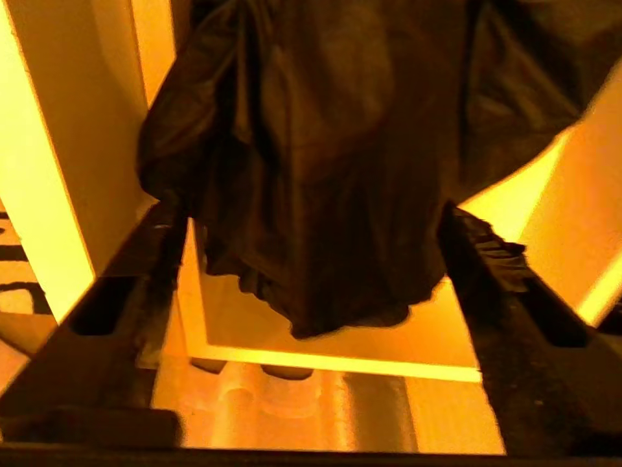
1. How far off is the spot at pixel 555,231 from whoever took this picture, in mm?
~245 mm.
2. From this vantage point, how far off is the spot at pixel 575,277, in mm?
~228 mm.
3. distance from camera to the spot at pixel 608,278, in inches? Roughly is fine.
~8 in.
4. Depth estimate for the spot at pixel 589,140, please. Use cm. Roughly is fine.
~22 cm.
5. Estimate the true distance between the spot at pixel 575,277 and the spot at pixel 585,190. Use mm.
~45 mm.
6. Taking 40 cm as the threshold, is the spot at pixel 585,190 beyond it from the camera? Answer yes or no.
No.
